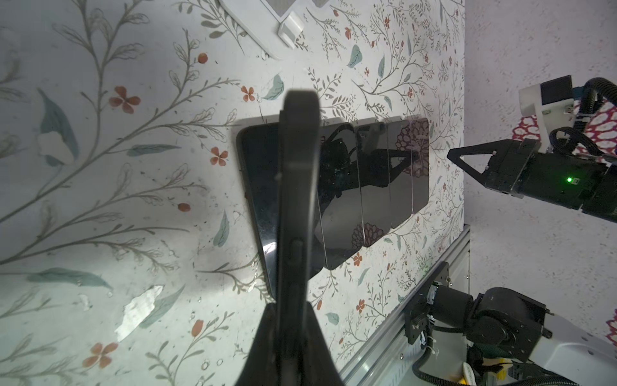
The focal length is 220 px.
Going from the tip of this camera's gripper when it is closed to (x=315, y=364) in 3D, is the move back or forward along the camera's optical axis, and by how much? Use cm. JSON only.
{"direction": "back", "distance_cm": 3.4}

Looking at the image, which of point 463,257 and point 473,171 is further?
point 463,257

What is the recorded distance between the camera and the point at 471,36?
1.784 ft

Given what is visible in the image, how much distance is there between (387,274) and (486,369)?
720 mm

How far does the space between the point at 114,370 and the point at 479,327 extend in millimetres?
472

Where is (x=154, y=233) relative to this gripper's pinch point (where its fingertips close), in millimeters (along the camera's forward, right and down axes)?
(46, -87, -25)

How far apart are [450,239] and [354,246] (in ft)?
1.333

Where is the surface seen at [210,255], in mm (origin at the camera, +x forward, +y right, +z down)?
(164, -60, 45)

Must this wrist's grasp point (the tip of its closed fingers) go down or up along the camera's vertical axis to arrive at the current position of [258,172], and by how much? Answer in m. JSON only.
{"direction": "up", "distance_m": 0.065}

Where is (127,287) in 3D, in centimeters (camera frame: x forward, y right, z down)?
(13.3, -10.0, 5.5)

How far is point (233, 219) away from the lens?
0.570ft

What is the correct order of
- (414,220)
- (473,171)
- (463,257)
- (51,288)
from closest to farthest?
(51,288) → (473,171) → (414,220) → (463,257)

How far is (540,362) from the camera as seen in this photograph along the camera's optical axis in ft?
0.990

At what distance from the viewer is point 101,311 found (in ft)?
0.413

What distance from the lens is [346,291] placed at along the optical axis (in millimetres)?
272

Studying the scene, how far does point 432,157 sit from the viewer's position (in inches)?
16.76

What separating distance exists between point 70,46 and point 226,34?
0.303ft

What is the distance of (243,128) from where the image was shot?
17.5cm

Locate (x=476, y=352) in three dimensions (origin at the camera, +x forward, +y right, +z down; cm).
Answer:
(69.6, 60.4, 48.8)

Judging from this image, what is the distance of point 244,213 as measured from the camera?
18.0cm

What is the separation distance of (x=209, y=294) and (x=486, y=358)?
964mm

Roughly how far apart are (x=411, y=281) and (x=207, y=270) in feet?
1.240

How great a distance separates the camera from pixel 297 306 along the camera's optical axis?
2.41 inches

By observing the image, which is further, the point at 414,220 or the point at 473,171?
the point at 414,220

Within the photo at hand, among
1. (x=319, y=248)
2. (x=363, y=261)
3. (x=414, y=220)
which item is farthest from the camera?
(x=414, y=220)

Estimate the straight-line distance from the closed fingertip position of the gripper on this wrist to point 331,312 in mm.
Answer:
188

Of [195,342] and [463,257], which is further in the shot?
[463,257]
